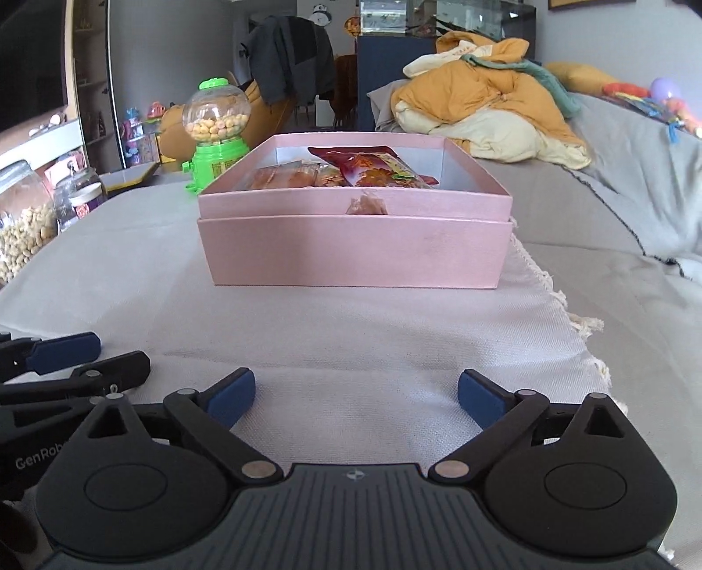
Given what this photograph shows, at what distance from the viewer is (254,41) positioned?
1076mm

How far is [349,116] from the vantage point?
285.5cm

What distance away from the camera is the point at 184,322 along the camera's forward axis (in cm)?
18.6

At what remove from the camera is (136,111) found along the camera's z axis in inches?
86.61

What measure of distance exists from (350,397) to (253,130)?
1651 millimetres

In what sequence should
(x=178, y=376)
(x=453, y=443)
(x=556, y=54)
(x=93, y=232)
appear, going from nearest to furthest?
(x=453, y=443), (x=178, y=376), (x=93, y=232), (x=556, y=54)

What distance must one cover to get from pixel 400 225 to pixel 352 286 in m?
0.052

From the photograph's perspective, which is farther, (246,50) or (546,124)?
(246,50)

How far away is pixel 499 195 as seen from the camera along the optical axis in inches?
6.89

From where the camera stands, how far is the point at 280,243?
0.641 ft

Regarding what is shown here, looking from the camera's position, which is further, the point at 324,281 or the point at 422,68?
the point at 422,68

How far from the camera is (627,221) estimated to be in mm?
542

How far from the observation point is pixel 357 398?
14.6 centimetres

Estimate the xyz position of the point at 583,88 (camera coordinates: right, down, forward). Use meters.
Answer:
(0.782, -0.720, 0.744)

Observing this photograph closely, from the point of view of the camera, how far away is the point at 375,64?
131.4 cm

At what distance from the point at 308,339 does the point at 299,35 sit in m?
1.586

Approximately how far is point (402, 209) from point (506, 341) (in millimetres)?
96

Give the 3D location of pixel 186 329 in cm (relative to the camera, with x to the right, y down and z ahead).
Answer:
(-10.4, 1.9, 18.1)

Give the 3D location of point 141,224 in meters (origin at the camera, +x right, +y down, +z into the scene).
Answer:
(-0.247, -0.084, 0.311)

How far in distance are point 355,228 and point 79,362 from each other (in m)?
0.189

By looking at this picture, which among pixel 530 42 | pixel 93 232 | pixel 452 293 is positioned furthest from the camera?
pixel 530 42

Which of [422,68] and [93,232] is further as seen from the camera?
[422,68]

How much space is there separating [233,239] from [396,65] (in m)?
1.594
